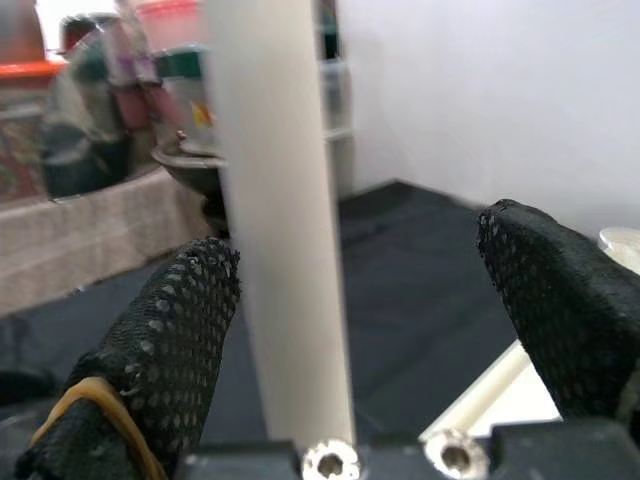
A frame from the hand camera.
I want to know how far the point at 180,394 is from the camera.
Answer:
Approximately 6.6 cm
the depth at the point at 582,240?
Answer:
Approximately 7.4 cm
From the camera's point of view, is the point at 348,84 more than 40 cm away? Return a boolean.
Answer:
True
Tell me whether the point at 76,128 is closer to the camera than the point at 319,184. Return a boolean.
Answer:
False
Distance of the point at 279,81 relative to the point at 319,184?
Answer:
Approximately 3.5 cm
